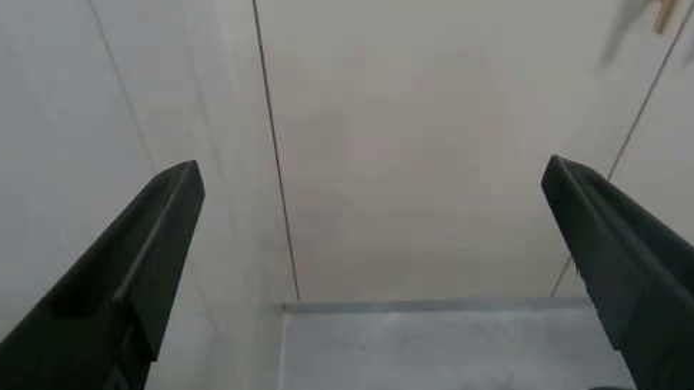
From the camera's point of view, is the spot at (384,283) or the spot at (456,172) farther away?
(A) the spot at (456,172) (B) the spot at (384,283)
(B)

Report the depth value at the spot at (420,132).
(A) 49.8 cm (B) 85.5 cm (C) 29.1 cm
(A)

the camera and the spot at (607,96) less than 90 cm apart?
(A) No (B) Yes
(B)

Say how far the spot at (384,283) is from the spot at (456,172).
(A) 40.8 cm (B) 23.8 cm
(B)

